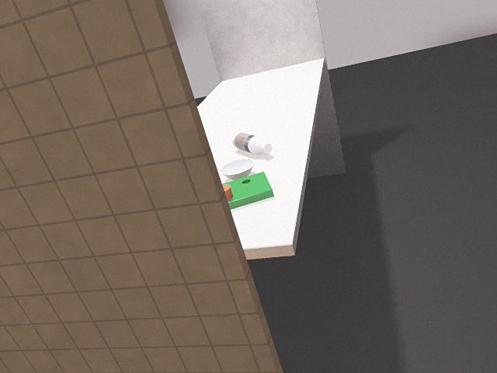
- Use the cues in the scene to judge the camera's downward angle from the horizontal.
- Approximately 25°
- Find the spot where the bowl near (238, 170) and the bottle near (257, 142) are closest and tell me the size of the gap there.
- Approximately 0.065 m
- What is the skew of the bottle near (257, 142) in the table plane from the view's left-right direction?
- Approximately 56°
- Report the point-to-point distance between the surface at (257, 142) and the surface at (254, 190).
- Approximately 0.267 m
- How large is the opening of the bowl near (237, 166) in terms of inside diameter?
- Approximately 0.096 m
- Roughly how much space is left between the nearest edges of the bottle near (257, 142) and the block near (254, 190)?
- Approximately 0.130 m
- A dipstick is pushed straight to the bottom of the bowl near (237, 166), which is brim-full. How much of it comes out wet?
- Approximately 0.027 m
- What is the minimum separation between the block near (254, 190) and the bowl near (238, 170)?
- Approximately 0.012 m
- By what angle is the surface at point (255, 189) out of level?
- Approximately 0°
